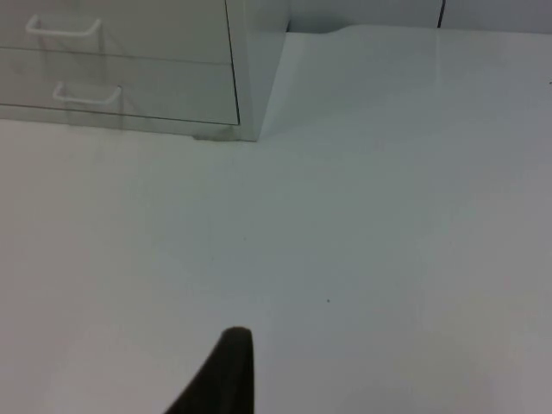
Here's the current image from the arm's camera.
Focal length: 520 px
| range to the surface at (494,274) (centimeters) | 45.4 |
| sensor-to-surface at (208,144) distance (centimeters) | 57.3 |
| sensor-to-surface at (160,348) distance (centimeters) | 42.4 |
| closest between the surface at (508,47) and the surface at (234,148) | surface at (234,148) |
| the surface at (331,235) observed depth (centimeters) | 48.7 |
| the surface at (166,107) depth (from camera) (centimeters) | 55.7 |
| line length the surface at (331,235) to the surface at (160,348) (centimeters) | 18.1 |
